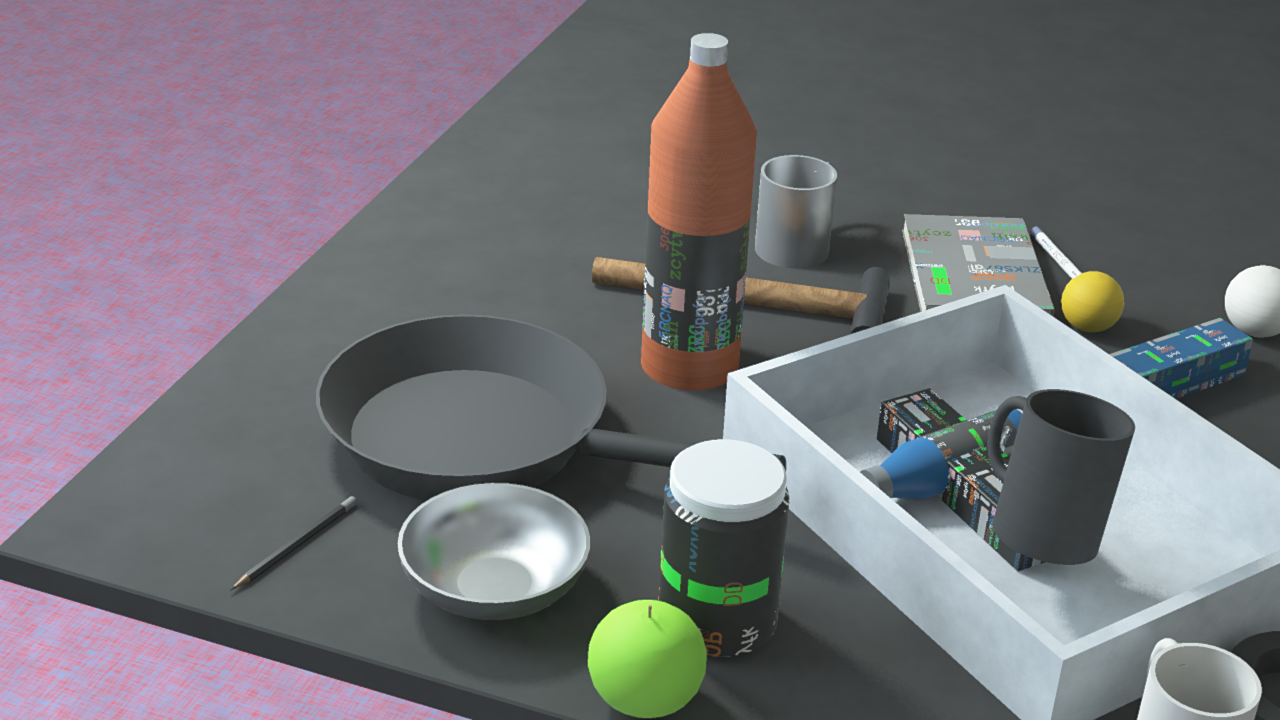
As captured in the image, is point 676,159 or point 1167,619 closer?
point 1167,619

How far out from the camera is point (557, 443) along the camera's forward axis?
1582 mm

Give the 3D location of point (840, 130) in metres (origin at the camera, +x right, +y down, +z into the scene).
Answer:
(0.224, -0.256, 2.115)

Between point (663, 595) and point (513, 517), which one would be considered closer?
point (663, 595)

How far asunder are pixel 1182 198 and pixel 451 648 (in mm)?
1028

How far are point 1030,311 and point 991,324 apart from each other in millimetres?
46

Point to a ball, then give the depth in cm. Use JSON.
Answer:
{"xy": [1092, 301], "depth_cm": 173.5}

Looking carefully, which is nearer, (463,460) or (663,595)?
(663,595)

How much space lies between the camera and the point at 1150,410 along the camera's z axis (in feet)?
5.105

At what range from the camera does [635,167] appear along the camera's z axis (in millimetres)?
2020

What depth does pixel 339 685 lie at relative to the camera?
97.84 inches

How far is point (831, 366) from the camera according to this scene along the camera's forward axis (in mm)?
1599

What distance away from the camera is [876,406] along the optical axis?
1.648 m

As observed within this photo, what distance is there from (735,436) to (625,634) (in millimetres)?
324

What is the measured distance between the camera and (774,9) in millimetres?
2404

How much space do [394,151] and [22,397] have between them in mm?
1034

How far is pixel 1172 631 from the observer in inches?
52.41

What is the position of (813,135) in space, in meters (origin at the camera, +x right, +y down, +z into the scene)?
(0.193, -0.249, 2.102)
